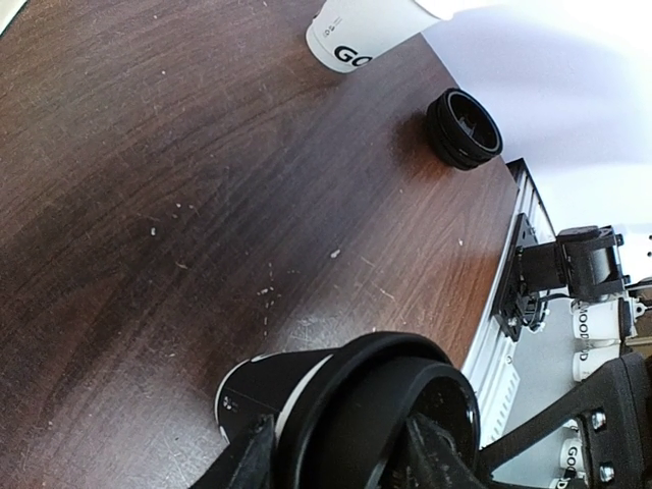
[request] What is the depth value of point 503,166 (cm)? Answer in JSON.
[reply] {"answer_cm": 47.7}
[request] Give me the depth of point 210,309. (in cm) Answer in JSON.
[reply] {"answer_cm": 18.2}
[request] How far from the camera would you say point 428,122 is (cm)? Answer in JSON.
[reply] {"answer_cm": 33.8}
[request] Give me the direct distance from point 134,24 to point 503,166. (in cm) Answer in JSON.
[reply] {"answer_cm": 50.4}
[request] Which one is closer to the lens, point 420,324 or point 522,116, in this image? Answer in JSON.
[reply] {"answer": "point 420,324"}
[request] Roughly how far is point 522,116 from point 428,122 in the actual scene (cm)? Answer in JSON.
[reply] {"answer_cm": 25.6}
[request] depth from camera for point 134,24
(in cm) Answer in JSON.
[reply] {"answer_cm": 17.4}
